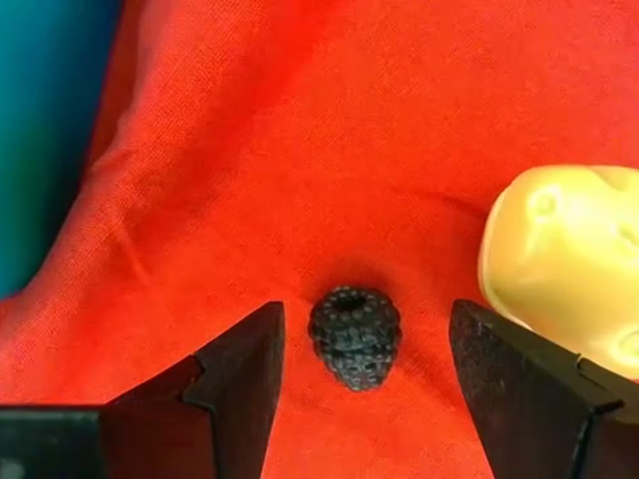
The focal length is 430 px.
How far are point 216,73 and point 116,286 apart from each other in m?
0.066

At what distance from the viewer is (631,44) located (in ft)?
0.382

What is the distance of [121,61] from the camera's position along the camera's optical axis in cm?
12.2

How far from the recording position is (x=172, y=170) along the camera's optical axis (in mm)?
121

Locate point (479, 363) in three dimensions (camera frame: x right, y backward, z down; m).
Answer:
(0.031, -0.082, 0.024)

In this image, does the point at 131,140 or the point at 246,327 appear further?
the point at 131,140

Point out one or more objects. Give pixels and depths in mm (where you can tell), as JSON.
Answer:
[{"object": "pale yellow potato", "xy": [599, 266]}, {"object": "small dark bumpy berry", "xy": [356, 335], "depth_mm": 112}]

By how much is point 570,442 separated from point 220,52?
0.117 m

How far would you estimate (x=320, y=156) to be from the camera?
0.393 ft

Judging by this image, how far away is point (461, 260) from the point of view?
0.120 m

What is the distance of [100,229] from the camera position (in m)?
0.120

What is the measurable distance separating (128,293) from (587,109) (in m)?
0.138

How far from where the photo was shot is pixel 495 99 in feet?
0.387

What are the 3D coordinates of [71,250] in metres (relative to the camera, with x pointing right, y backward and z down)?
(-0.070, -0.120, 0.003)

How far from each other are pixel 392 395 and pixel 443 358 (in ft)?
0.059

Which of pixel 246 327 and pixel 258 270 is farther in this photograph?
pixel 258 270

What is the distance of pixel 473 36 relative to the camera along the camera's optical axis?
0.386 ft
